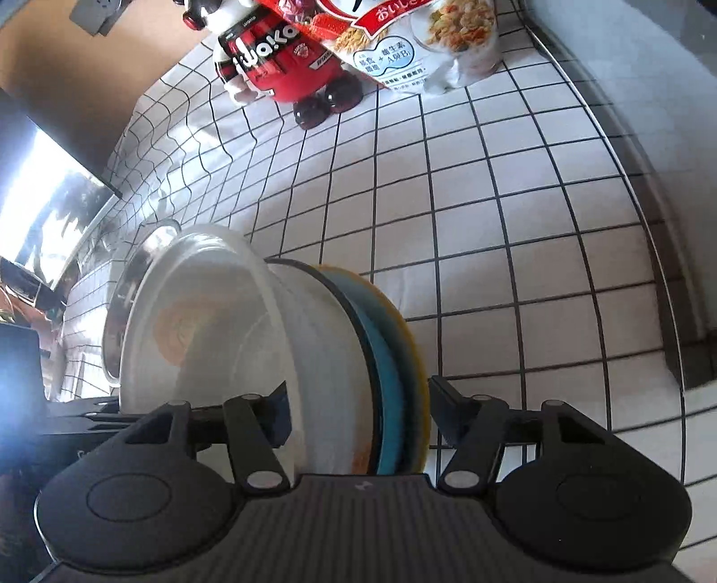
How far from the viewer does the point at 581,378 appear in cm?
14.3

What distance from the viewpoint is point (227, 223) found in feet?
1.170

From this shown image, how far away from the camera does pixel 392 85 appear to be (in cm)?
27.0

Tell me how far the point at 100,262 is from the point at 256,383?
632 millimetres

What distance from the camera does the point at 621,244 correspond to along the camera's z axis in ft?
0.492

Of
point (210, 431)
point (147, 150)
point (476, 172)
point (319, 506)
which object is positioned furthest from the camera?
point (147, 150)

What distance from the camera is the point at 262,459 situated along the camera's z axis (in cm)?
6.1

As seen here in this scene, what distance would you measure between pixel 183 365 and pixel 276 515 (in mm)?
117

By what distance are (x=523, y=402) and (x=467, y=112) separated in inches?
9.23

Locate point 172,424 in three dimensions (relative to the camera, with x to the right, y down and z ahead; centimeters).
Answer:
(-4.6, 2.9, 6.7)

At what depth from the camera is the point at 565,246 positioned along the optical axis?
0.170 meters

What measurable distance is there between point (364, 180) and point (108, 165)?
55.0 centimetres

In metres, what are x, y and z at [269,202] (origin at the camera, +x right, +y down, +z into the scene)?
(-0.099, -0.106, 0.327)

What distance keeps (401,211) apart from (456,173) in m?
0.050

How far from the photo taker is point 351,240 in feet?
0.807

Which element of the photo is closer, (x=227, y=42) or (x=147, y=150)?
(x=227, y=42)

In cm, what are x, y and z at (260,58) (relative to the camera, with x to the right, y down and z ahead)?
(-10.2, -23.9, 25.0)

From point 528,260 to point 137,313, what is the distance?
0.680 feet

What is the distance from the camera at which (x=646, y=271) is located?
0.138 meters

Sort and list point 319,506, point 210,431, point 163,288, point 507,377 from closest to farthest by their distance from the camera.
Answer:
point 319,506 → point 210,431 → point 163,288 → point 507,377

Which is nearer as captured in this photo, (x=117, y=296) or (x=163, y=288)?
(x=163, y=288)

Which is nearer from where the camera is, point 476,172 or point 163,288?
point 163,288

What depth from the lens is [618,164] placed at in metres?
0.163
